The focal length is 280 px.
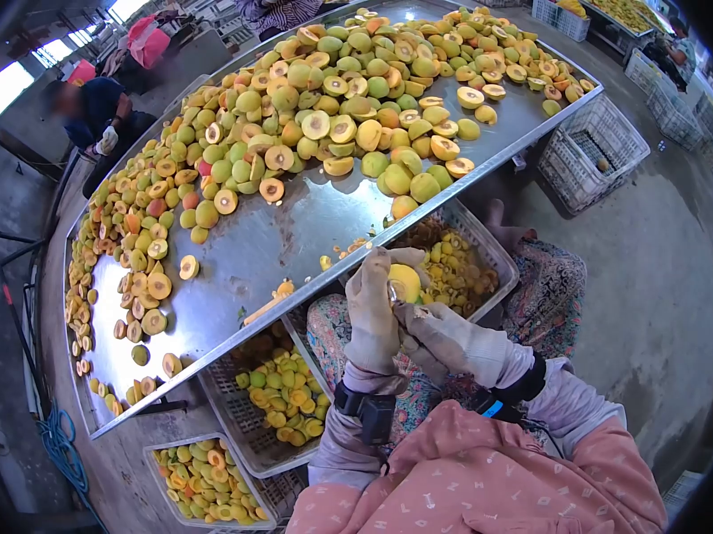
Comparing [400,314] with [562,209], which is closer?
[400,314]

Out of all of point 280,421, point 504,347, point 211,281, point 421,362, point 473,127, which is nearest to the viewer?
point 504,347

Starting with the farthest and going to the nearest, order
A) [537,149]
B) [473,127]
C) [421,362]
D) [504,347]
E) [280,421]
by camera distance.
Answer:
[537,149] > [280,421] > [473,127] > [421,362] > [504,347]

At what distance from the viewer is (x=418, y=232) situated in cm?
77.5

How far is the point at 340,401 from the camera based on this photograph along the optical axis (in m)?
0.306

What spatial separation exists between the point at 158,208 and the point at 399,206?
0.686 meters

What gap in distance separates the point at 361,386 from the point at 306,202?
1.393ft

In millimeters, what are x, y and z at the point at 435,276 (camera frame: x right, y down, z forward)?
(207, 25, 701)

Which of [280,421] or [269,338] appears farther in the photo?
[269,338]

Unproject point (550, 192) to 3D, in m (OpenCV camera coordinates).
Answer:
(0.763, -0.288, 0.848)

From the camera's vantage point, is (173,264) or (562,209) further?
(562,209)

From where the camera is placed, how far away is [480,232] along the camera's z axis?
614 mm

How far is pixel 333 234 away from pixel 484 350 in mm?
383

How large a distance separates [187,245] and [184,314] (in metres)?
0.187

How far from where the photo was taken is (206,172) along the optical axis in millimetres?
621

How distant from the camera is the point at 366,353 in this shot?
0.284 metres

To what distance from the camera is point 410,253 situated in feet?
0.959

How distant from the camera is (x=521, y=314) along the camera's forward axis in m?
0.461

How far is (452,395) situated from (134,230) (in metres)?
0.926

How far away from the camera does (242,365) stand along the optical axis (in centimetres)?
81.1

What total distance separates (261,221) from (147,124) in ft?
3.110

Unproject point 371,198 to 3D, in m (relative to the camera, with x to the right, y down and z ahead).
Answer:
(0.032, -0.144, 0.562)

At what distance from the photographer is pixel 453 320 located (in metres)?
0.278
